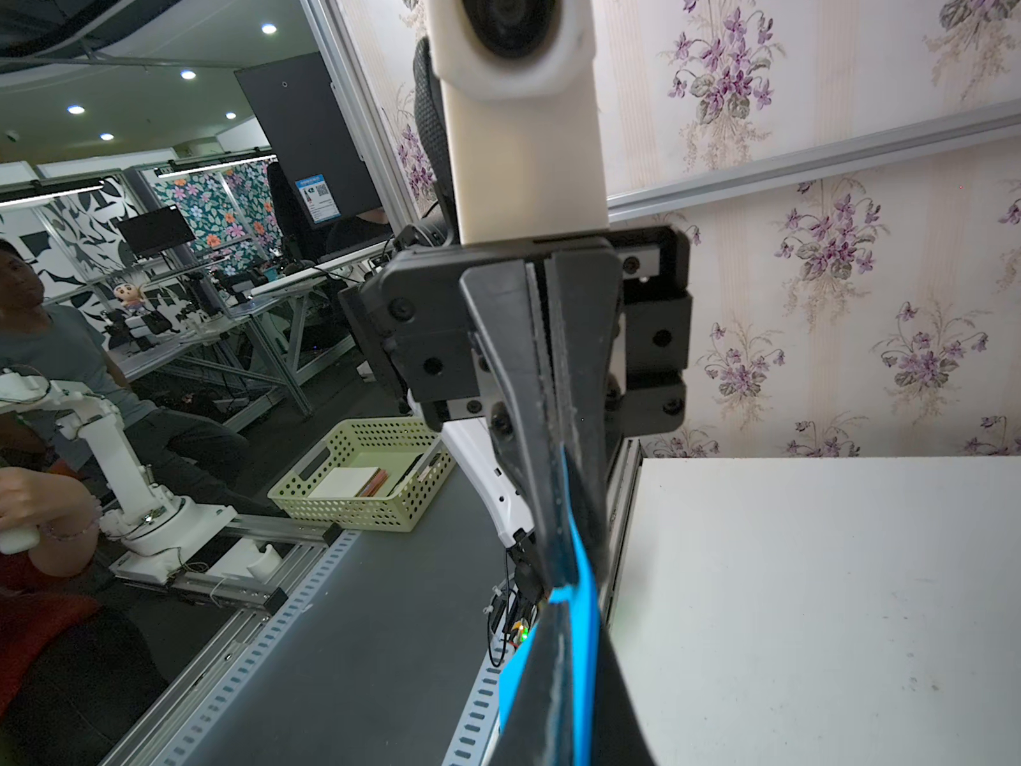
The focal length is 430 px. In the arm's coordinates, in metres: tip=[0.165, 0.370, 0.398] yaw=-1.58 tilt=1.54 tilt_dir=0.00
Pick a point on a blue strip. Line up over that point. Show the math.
Blue strip: at (582, 596)
Going straight down, the gripper lands at: (564, 626)
Offset right in the image ≈ 0.009 m
Offset up in the image ≈ -0.011 m, after correcting for the viewing angle (in raw pixels, the point is above the landing spot)
Image right, in the arm's axes = (cos(yaw), sin(yaw)) = (cos(-1.58), sin(-1.58)) = (-0.009, -1.000)
Image up, in the arm's axes = (-sin(yaw), cos(yaw)) = (1.000, -0.009)
Move = offset right * image right + offset up * image up = 0.009 * (-0.009, -1.000) + (-0.011) * (1.000, -0.009) = (-0.011, -0.009) m
New position = tip + move = (0.165, 0.370) + (-0.011, -0.009) = (0.154, 0.361) m
Distance to move = sqrt((-0.011)^2 + (-0.009)^2) = 0.014 m
Lined up before the move (within 0.02 m)? 0.014 < 0.02, so yes
